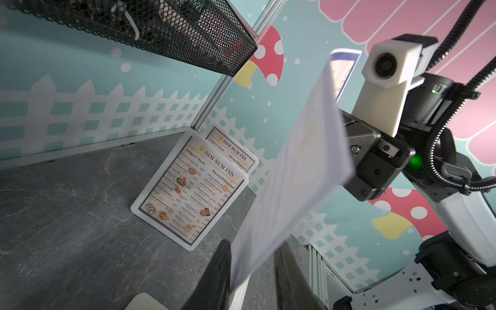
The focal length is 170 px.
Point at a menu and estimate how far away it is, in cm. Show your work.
Location: (185, 200)
Endpoints: (162, 231), (219, 153)
Size in the image = sqrt((219 - 162)**2 + (231 - 153)**2) = 97 px
Real size ~ 21.7 cm
Distance = focal length * real size / size in the image = 170 * 21.7 / 97 = 38.0 cm
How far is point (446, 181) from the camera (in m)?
0.227
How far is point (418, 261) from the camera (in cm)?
36.9
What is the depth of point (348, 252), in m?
0.731
